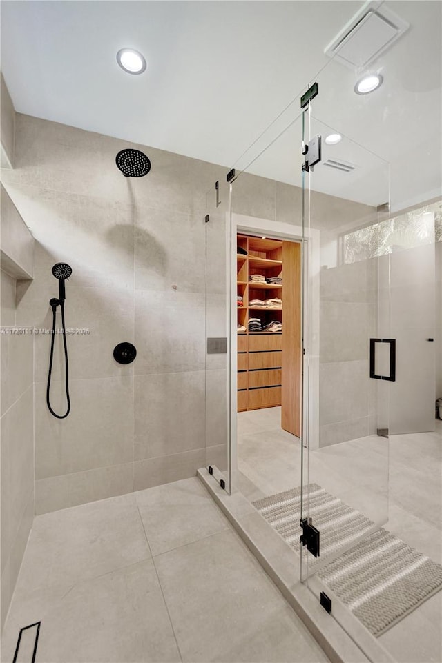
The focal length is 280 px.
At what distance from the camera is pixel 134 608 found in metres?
1.16

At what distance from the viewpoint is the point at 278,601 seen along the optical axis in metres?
1.18

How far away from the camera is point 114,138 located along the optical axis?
190 cm

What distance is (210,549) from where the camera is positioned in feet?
4.83

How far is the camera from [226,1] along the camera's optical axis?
1103 millimetres

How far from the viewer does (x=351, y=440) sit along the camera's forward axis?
158 centimetres

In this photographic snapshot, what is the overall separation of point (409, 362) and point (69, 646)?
2.96 meters

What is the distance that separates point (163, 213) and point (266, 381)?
269 centimetres

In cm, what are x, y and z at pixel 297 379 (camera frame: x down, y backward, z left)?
(50, -288, -78)

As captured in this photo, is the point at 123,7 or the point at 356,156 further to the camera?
the point at 356,156

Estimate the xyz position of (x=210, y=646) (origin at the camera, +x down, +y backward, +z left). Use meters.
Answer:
(1.15, -1.02, 0.04)

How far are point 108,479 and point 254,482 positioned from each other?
1030 millimetres

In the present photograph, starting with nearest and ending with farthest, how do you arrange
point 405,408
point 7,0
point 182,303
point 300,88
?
point 7,0, point 300,88, point 182,303, point 405,408

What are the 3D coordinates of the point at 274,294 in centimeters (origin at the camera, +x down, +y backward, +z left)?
(-59, -444, -85)

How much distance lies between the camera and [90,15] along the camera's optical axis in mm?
1161

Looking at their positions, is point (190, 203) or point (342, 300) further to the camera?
point (190, 203)

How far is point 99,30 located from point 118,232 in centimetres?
95

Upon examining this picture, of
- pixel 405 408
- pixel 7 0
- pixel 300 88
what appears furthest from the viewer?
pixel 405 408

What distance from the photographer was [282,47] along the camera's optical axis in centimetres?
129

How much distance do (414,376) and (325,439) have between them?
1619 mm

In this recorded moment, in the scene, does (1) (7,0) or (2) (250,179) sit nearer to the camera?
(1) (7,0)

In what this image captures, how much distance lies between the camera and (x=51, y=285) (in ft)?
5.66

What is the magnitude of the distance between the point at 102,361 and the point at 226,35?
1.83 m
